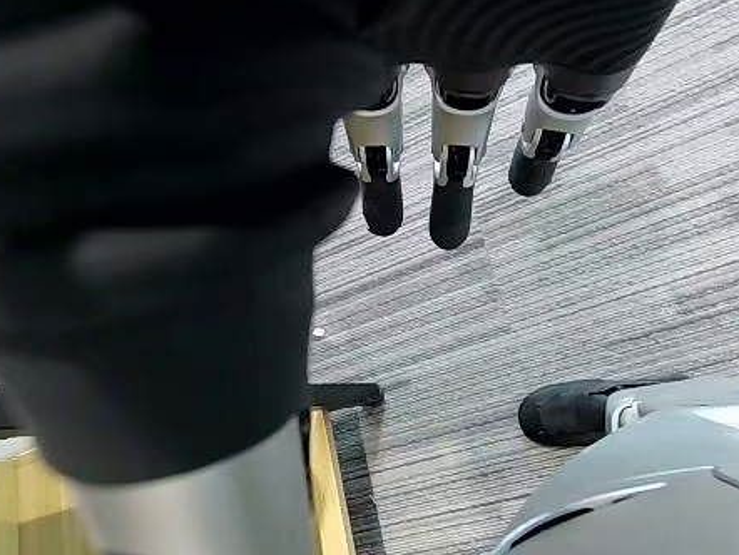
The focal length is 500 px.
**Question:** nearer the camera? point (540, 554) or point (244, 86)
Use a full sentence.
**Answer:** In the depth comparison of point (540, 554) and point (244, 86), the closer one is point (244, 86).

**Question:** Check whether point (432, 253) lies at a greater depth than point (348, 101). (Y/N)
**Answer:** Y

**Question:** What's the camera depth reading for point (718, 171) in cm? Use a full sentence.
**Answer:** The estimated depth of point (718, 171) from the camera is 49.1cm.

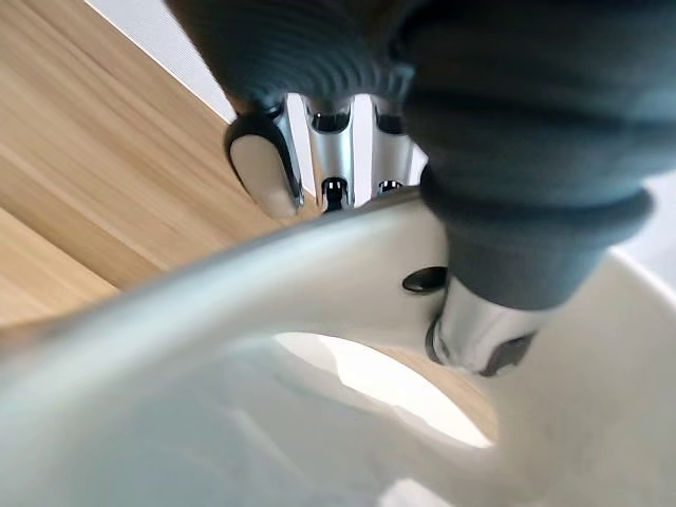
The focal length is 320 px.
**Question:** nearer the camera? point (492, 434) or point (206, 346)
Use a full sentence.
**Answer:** In the depth comparison of point (492, 434) and point (206, 346), the closer one is point (206, 346).

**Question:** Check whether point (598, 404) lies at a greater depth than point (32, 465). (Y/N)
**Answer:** Y

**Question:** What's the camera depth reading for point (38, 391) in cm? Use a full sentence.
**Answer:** The estimated depth of point (38, 391) from the camera is 7.2cm.

